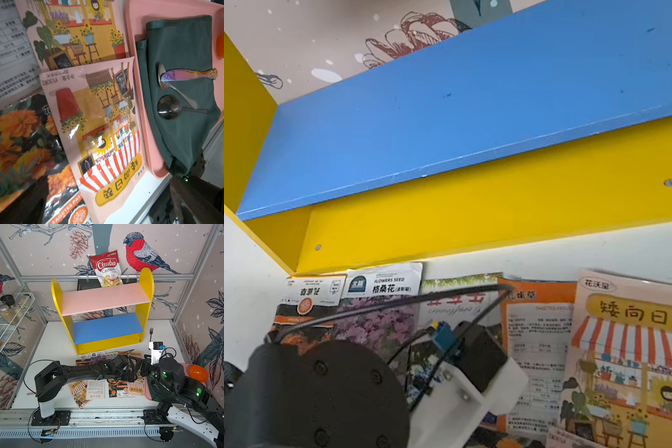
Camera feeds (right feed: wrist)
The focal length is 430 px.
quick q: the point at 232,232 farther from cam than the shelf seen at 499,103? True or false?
True
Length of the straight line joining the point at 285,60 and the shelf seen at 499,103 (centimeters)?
Approximately 56.3 cm
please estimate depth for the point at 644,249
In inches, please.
Approximately 18.5 in
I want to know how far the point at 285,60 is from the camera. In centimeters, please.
Approximately 80.8 cm
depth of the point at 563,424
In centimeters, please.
Approximately 38.9 cm
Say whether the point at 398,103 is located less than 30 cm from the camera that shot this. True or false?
False
